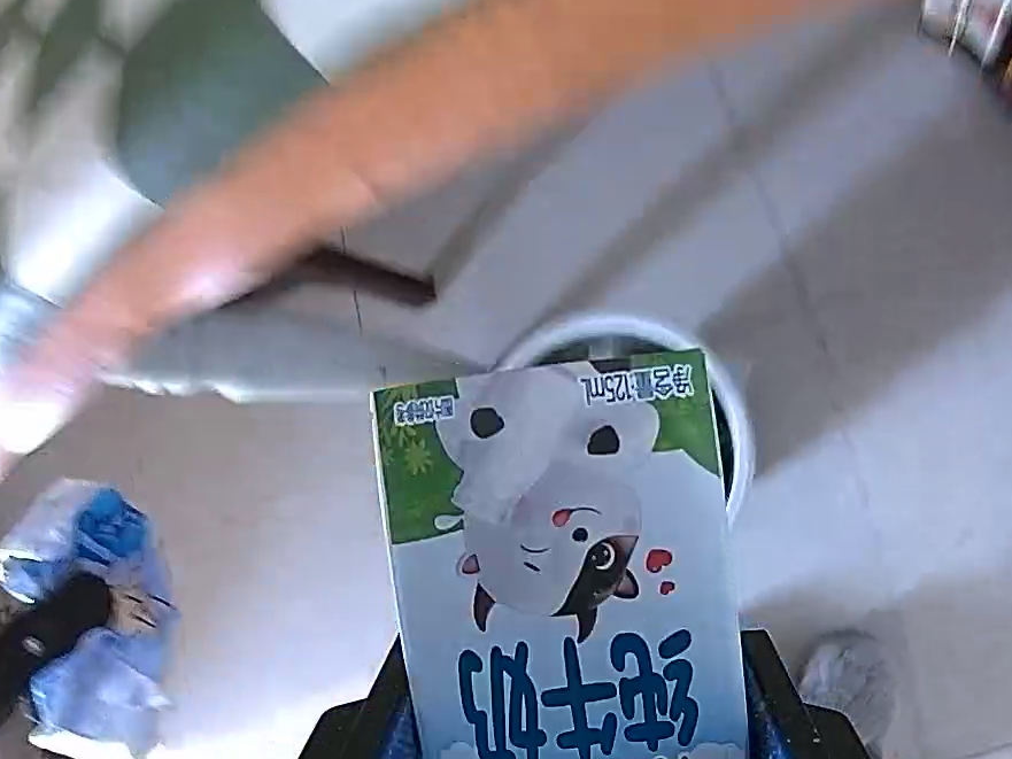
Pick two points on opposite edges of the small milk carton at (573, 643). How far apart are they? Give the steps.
Physical size ≈ 4.9 cm
Edges: (407, 664), (736, 623)
Size in the image = √((736 − 407)² + (664 − 623)²) = 332 px
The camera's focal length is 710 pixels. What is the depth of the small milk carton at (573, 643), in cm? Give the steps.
Depth = focal length × physical size / size in the image = 710 × 4.9 / 332 = 10.5 cm
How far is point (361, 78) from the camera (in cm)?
16.4
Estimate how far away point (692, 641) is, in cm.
9.8
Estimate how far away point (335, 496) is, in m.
1.02
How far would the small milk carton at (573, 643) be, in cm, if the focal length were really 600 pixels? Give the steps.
Depth = focal length × physical size / size in the image = 600 × 4.9 / 332 = 8.9 cm
